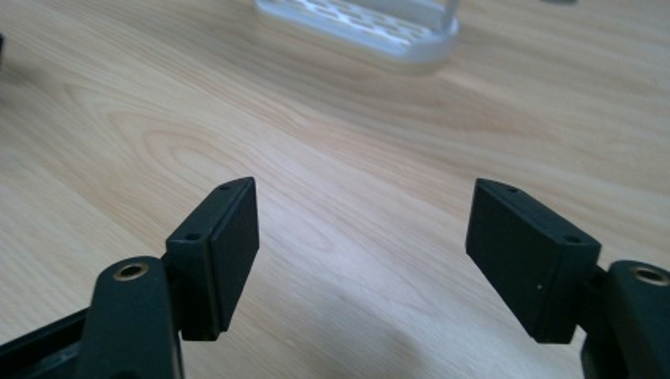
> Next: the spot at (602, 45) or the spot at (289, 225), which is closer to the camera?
The closer one is the spot at (289, 225).
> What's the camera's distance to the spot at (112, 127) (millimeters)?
Close to 190 millimetres.
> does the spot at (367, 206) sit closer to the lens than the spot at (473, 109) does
Yes.
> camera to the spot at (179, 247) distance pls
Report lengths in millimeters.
69 millimetres, roughly.
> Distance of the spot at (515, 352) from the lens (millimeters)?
Maybe 124 millimetres.
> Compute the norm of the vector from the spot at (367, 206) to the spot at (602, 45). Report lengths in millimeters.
Around 269 millimetres.
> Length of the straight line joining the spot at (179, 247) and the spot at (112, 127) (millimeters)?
Just about 159 millimetres.
